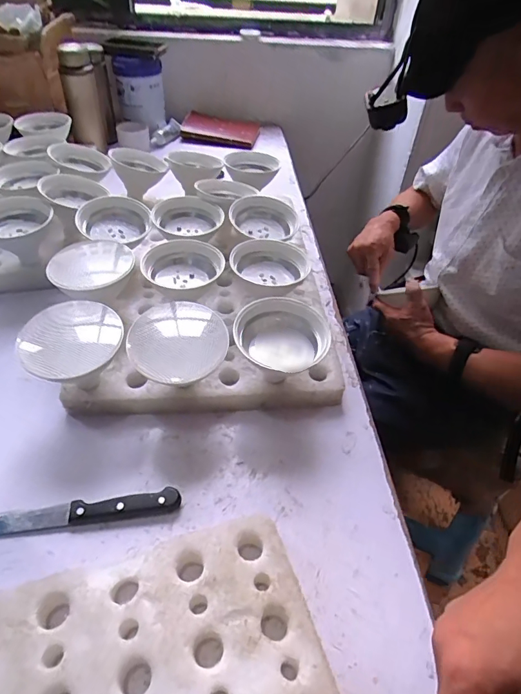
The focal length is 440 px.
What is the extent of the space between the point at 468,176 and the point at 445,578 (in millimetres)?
970

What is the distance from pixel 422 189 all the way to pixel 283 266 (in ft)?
1.347

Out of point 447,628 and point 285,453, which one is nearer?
point 447,628

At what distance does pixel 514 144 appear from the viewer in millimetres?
592

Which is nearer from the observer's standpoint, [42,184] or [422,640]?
[422,640]

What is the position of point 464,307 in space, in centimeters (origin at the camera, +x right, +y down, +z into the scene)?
(31.6, -6.1, 68.6)

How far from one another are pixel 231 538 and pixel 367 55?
1279mm

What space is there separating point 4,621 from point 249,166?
83.1 centimetres

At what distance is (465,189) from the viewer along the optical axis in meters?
0.694

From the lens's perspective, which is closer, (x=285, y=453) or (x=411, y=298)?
(x=285, y=453)

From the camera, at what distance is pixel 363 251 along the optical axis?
0.769m

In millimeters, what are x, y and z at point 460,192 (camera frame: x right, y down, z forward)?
(320, -248, 707)

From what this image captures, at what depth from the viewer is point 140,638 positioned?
0.374 meters

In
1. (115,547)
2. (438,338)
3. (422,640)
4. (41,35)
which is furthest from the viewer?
(41,35)

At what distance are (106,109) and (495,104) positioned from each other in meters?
0.918

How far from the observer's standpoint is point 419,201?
85.0 cm

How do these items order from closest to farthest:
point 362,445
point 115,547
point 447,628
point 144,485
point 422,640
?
1. point 447,628
2. point 422,640
3. point 115,547
4. point 144,485
5. point 362,445

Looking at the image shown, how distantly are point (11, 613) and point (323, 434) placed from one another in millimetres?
371

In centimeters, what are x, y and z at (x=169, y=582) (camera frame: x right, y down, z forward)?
(-8.3, 21.6, 40.7)

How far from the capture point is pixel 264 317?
560mm

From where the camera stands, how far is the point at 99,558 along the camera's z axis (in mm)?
451

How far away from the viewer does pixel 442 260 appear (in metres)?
0.709

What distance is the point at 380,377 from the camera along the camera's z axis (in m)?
0.798
